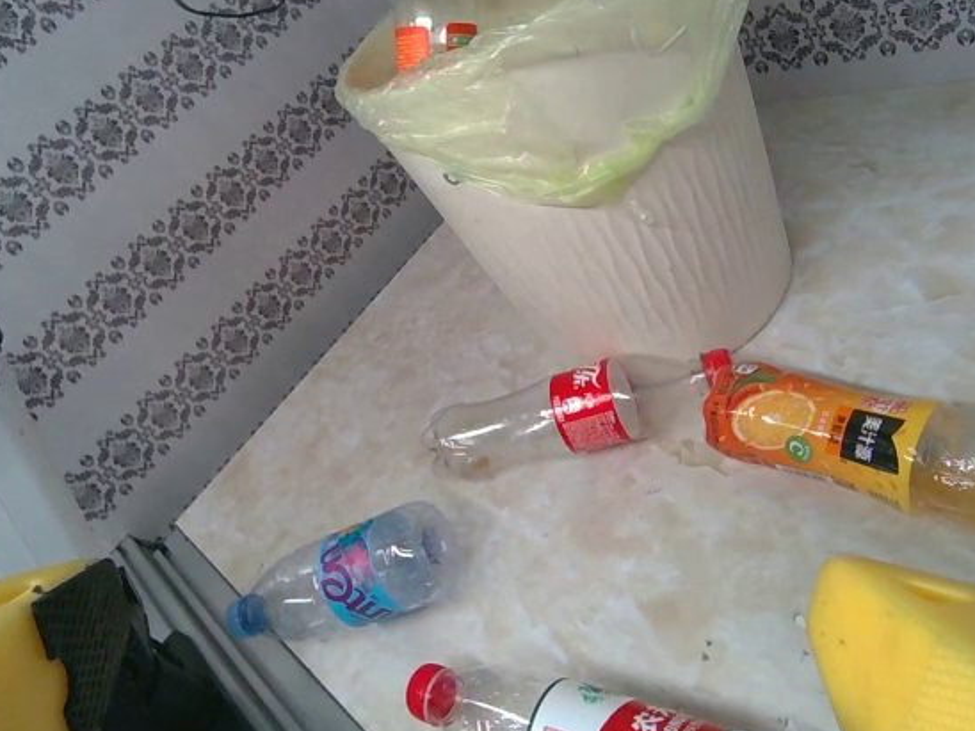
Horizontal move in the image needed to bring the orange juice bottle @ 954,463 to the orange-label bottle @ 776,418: left.
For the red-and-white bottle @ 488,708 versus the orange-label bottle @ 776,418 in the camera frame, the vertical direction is down.
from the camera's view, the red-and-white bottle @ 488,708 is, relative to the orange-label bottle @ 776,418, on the left.
